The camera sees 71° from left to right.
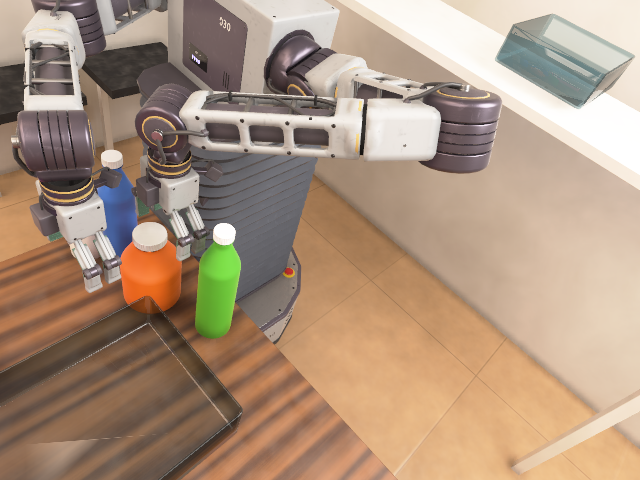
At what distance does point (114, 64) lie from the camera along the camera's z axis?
190.7cm

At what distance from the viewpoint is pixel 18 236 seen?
1.806 metres

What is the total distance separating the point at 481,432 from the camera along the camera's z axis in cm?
171.5

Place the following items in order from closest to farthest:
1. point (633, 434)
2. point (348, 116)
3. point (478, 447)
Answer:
point (348, 116) < point (478, 447) < point (633, 434)

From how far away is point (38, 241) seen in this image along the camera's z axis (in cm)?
181.2

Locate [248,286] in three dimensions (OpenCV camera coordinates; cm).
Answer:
(-24.1, 15.7, 151.6)

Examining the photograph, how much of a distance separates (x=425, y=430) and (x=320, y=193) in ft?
4.202

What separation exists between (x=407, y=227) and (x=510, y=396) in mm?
865

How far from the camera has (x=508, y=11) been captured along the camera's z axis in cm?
150.6

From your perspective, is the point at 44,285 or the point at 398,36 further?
the point at 398,36

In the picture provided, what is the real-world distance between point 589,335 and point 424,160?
156.8 centimetres

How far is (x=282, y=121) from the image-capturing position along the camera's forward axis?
1.894 ft

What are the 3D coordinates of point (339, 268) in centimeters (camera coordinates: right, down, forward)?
(9.1, 13.3, 210.0)

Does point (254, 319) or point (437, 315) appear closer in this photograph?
point (254, 319)

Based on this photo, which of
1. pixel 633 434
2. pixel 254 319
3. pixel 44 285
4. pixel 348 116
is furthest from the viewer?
pixel 633 434

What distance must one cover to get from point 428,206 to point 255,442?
1511 mm

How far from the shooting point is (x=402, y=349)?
1.882 m

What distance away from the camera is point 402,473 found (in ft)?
5.062

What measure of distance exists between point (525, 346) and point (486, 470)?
24.29 inches

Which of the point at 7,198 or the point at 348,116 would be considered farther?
the point at 7,198

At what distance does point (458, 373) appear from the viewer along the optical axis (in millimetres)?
1868

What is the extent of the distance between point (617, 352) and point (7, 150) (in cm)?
262.9

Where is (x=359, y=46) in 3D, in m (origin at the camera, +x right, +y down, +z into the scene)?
(0.173, -0.846, 1.969)
